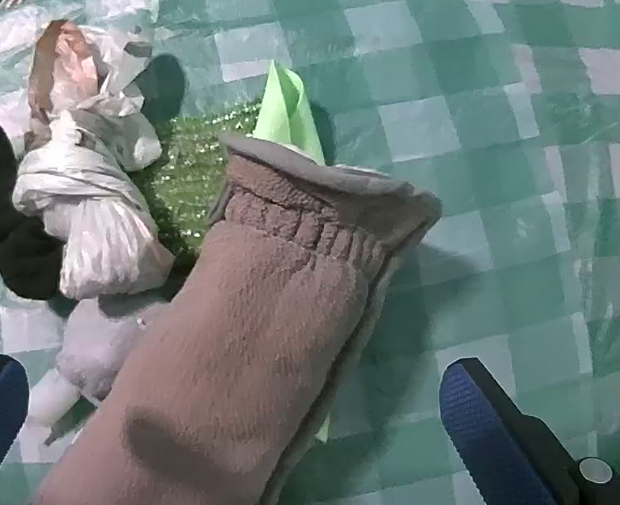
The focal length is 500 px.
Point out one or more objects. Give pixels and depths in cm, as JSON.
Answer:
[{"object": "light green sheet", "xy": [292, 108], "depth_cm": 20.9}, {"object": "knotted white plastic bag", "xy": [92, 202], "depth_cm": 18.5}]

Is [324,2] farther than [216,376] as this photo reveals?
Yes

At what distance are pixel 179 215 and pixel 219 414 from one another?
102 millimetres

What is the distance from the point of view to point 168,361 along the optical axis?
145mm

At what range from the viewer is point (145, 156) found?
21.5cm

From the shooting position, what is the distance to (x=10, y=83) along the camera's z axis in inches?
9.62

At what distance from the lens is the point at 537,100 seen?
0.787 ft

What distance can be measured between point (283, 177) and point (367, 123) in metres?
0.106

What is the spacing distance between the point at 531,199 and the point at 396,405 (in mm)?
119

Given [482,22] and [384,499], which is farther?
[482,22]

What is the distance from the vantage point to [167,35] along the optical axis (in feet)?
0.812

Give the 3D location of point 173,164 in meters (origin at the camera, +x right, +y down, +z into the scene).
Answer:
(-0.062, -0.041, 0.221)

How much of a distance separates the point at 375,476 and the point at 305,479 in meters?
0.032

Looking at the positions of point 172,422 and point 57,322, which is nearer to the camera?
point 172,422

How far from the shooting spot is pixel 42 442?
0.713 ft

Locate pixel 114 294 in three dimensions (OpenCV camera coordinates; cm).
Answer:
(-7.7, 1.7, 18.7)

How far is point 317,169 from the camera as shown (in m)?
0.145

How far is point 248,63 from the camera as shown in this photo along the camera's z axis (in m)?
0.244
